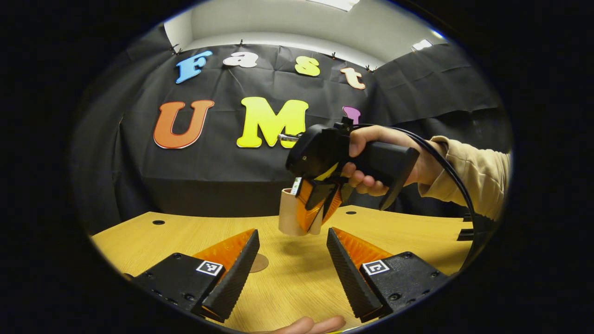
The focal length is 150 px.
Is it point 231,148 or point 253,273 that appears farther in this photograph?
point 231,148

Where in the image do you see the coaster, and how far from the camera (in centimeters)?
(259, 263), 23.6 centimeters

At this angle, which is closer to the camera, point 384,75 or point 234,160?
point 234,160

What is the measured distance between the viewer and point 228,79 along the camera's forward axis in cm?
59.0

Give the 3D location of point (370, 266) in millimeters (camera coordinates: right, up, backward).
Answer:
(46, -67, -63)

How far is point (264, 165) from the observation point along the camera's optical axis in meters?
0.622

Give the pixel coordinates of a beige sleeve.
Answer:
(478, 171)

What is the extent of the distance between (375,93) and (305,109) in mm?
670

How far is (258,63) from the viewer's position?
651 millimetres

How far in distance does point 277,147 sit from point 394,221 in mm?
604

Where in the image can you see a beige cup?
(288, 211)

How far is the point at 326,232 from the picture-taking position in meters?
0.420

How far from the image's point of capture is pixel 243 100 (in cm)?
60.7

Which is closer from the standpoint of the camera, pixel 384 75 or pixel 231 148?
pixel 231 148

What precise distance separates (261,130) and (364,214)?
2.062ft

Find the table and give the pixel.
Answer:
(162,232)

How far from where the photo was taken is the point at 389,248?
0.258 meters

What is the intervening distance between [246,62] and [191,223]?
3.166ft

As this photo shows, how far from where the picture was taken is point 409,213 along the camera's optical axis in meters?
0.722

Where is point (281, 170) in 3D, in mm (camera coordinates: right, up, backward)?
(-58, -4, -647)

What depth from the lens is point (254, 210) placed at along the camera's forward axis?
59.9 centimetres
